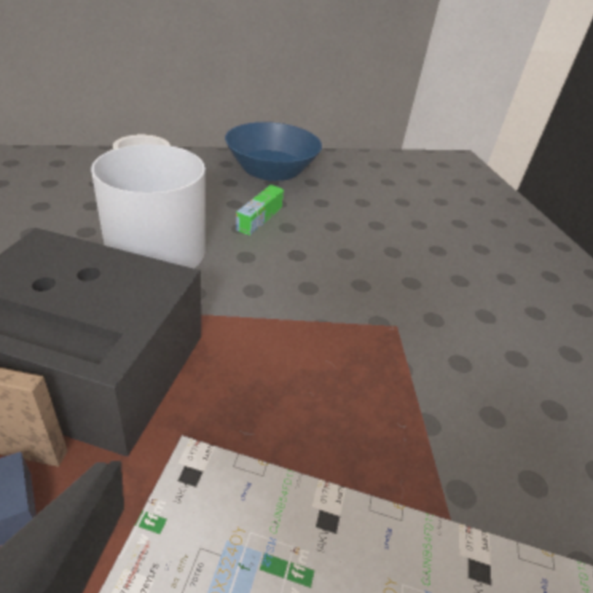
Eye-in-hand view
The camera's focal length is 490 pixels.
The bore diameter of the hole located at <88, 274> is 12 mm.
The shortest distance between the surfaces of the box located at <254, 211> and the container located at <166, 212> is 32 mm.
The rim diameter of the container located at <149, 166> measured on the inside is 72 mm.
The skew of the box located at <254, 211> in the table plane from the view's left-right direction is 63 degrees.
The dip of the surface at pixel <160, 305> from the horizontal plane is 1 degree.
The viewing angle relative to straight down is 50 degrees.
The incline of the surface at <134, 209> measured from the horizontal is 90 degrees.
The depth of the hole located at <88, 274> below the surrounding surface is 6 mm.
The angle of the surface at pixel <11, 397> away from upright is 0 degrees.
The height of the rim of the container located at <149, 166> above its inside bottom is 64 mm.
